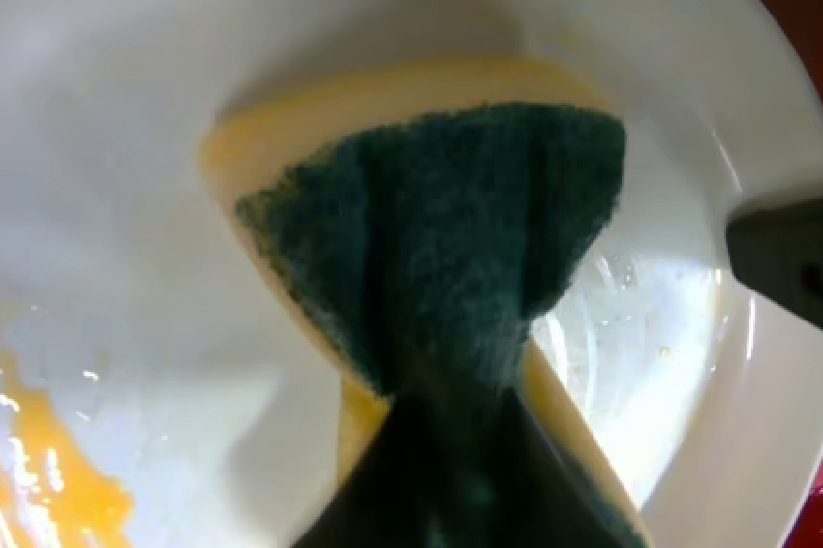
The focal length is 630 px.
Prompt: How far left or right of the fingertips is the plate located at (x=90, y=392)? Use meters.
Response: left: 0.059 m

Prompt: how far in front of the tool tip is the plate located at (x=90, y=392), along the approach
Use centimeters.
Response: approximately 0.5 cm

